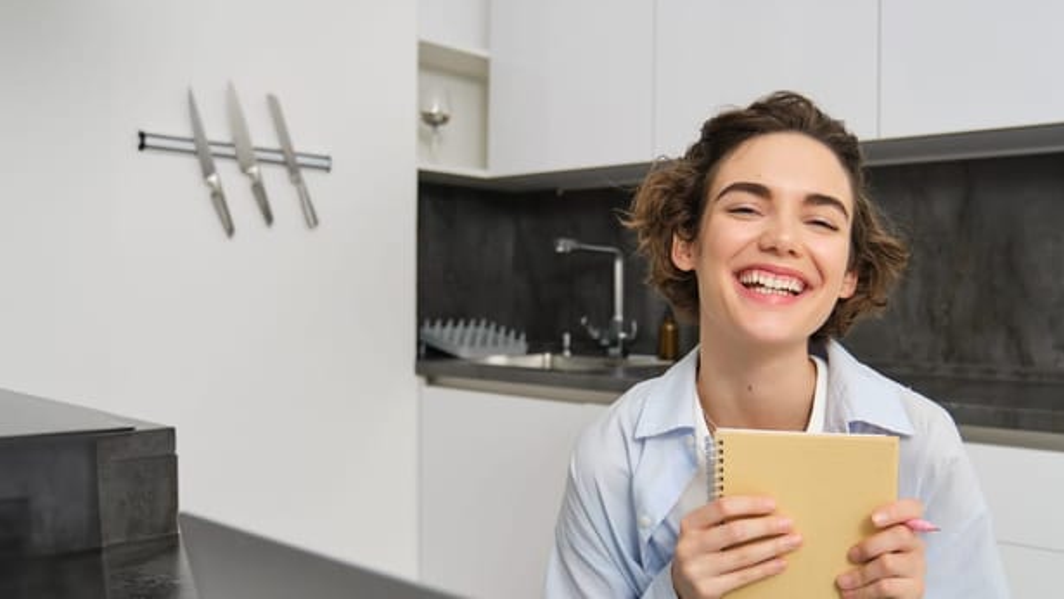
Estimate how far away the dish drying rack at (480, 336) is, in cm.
273.6
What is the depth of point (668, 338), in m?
2.588
